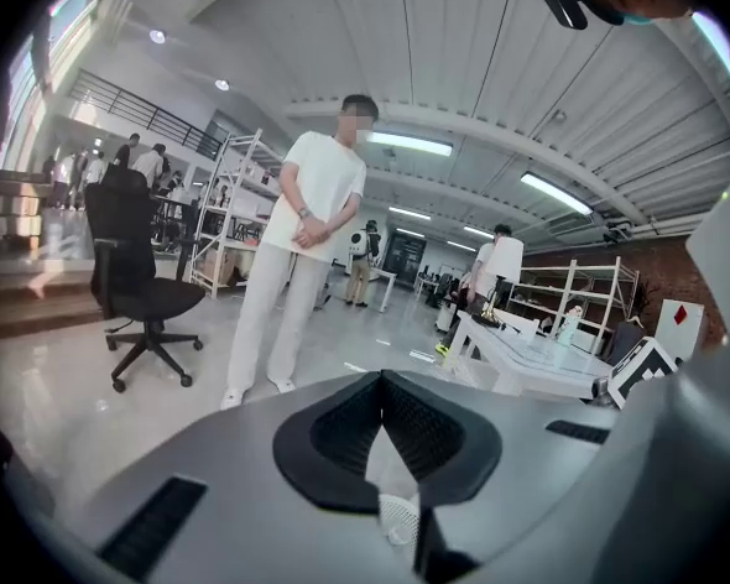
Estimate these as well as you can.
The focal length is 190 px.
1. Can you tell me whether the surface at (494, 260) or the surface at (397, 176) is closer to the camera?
the surface at (494, 260)
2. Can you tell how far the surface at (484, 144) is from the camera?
179 cm
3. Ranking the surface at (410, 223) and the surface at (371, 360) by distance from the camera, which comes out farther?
the surface at (410, 223)
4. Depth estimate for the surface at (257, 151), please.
183 cm
